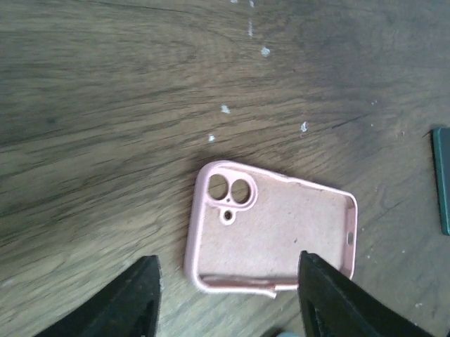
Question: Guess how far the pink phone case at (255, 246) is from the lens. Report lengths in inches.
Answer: About 7.3 inches from the camera.

